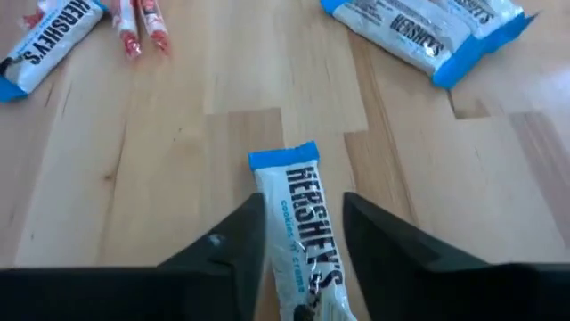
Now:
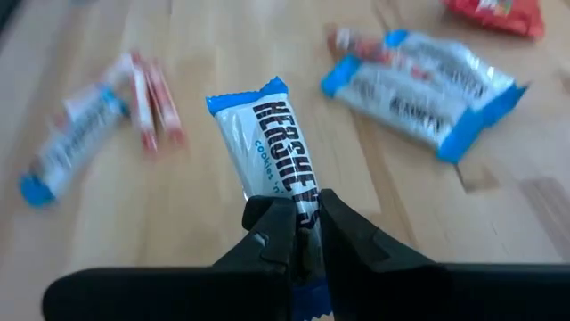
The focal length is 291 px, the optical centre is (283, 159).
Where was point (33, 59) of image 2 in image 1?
out of view
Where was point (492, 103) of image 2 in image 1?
[498, 31]
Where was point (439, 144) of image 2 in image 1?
[435, 70]
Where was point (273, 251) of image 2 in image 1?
on the gripper
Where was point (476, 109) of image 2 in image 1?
[481, 35]
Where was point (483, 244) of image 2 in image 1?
[464, 168]
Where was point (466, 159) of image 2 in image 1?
[459, 86]
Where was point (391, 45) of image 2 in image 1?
out of view
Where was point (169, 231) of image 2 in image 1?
[148, 137]
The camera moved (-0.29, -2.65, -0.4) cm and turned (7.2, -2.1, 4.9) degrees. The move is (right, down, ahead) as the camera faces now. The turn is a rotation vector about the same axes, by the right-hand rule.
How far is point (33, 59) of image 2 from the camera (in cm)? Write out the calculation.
Match in image 1: out of view, so can't triangulate
Estimated depth ≈ 27.2 cm
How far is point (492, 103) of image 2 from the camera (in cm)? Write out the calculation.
Match in image 1: (498, 31)
Lens distortion: small
Without the rotation = (498, 31) rotated by (-7.2, 2.1, -4.9) degrees = (494, 52)
Disparity in y = 52 − 103 = -51 px
Pixels from centre = 52 − 159 = -107 px
Depth = (focal length × move down − pixels from centre × move ahead) / disparity = (291 × (-2.65) − (-107) × (-0.4)) / (-51) = (-771.15 − 42.8) / (-51) = -813.95 / (-51) = 16.0 cm
